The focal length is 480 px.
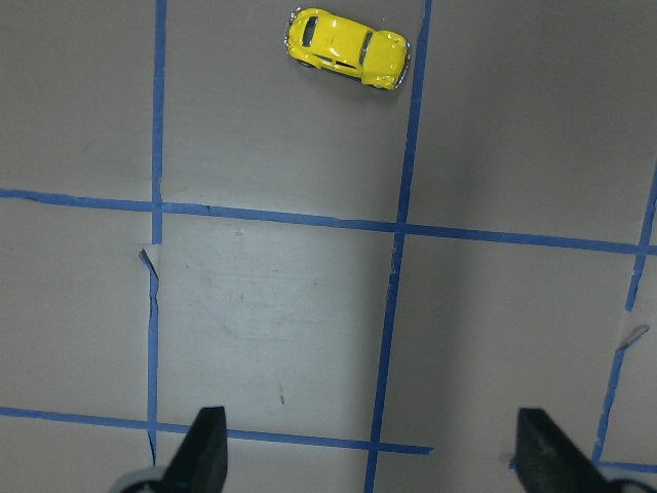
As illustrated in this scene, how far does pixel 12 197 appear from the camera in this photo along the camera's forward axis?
1.547ft

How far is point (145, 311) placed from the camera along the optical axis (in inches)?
19.35

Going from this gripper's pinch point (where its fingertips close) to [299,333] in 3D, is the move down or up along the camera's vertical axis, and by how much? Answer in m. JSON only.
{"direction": "down", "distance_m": 0.031}

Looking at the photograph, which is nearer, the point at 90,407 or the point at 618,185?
the point at 618,185

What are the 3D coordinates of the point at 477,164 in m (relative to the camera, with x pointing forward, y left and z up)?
(0.460, -0.142, 0.081)

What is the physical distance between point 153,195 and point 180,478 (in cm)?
40.0

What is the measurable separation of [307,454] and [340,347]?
128 mm

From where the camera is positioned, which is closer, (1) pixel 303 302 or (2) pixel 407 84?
(2) pixel 407 84

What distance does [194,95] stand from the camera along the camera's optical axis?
45.1cm

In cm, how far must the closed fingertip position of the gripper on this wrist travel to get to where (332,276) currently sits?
32.3

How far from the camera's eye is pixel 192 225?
47.4 centimetres

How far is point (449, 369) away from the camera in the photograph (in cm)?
49.9

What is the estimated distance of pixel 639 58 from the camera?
1.442 feet

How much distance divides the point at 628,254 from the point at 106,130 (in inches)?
20.76

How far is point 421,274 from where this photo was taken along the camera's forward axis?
1.577 feet

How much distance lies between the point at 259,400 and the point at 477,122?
0.359m

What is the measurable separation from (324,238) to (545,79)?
0.256 meters

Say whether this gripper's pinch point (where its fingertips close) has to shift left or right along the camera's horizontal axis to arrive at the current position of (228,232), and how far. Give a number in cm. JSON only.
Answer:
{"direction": "left", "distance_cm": 11.5}

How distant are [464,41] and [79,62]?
1.183 feet

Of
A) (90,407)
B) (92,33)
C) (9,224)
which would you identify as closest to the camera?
(92,33)

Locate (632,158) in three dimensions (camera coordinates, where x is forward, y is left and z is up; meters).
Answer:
(0.457, -0.290, 0.086)

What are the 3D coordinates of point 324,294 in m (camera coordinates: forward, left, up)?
(0.486, 0.006, -0.047)

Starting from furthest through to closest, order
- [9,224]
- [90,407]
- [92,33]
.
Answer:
[90,407] > [9,224] > [92,33]

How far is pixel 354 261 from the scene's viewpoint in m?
0.479

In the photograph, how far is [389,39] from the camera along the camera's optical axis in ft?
1.369

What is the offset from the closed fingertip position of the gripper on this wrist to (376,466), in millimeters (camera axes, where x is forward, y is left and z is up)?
(361, -37, -182)

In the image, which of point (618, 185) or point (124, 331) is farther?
point (124, 331)
